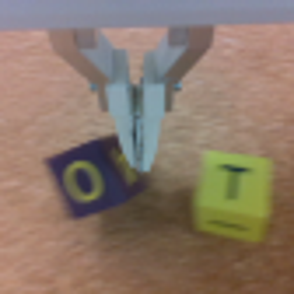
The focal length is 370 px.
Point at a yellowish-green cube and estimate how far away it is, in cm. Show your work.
Position in the image: (232, 201)
Edge pixels: (227, 237), (240, 154)
Size in the image = √((240 − 227)² + (237 − 154)²) = 84 px
Actual size ≈ 4.5 cm
Distance from the camera = focal length × actual size ÷ size in the image = 370 × 4.5 ÷ 84 = 19.8 cm
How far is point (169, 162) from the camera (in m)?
0.24
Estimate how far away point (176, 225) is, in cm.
21.3
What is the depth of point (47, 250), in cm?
21.3
